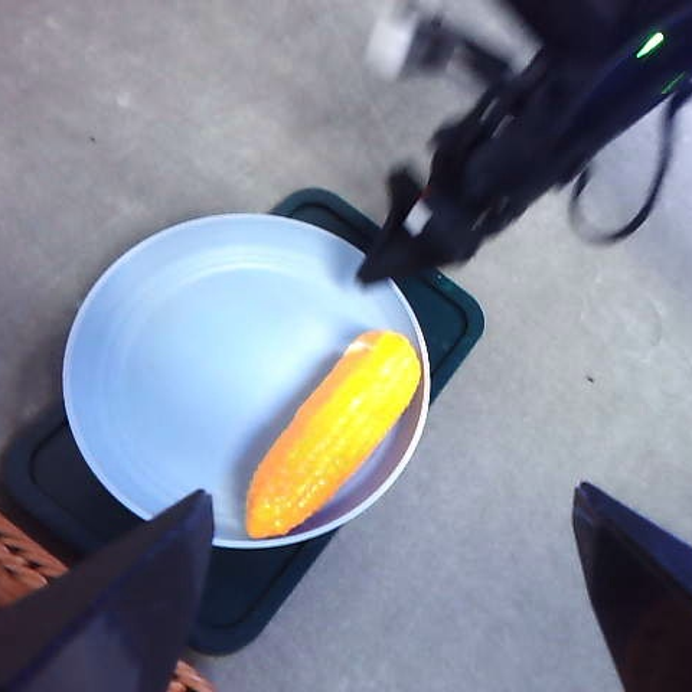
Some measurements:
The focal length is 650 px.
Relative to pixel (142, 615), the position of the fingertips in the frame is higher.
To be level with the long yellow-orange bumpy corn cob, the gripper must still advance 22.2cm.
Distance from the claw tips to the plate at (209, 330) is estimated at 30.9cm.
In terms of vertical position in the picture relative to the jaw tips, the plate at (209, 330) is further up.
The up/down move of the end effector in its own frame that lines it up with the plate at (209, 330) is 6.2cm down.
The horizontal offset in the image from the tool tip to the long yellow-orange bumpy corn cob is 1.9cm to the left.
